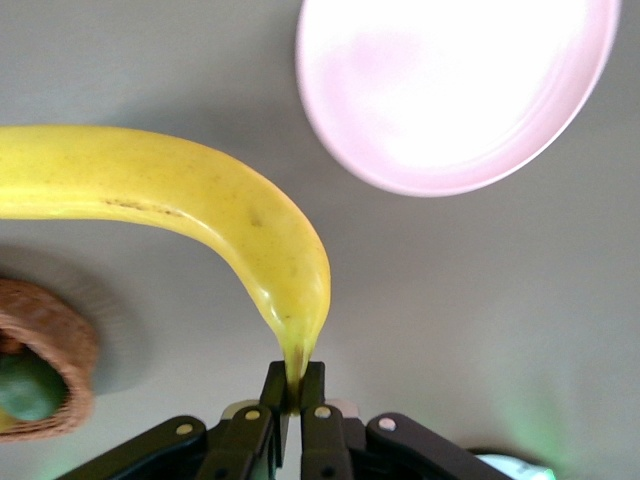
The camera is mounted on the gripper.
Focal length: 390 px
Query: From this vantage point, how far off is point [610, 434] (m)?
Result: About 0.494 metres.
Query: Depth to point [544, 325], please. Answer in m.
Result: About 0.404 metres.
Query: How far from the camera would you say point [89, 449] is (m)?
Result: About 0.625 metres.
